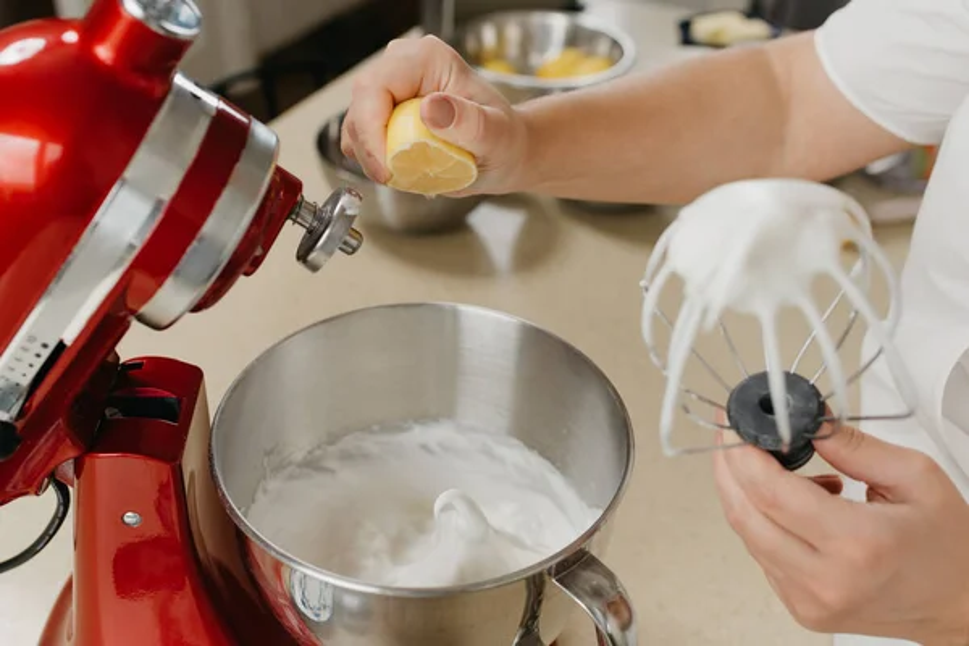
How long is the bowl rim @ (425, 591) from one end to the other?
~22.0 cm
